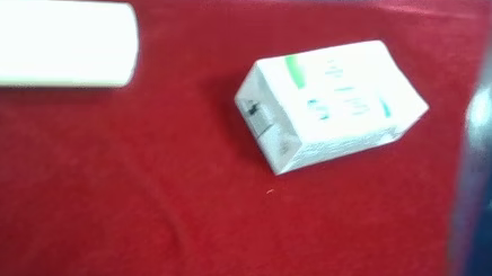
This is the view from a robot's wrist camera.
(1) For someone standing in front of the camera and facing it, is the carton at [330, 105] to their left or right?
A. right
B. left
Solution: B. left
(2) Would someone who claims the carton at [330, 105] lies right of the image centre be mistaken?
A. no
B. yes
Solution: A. no
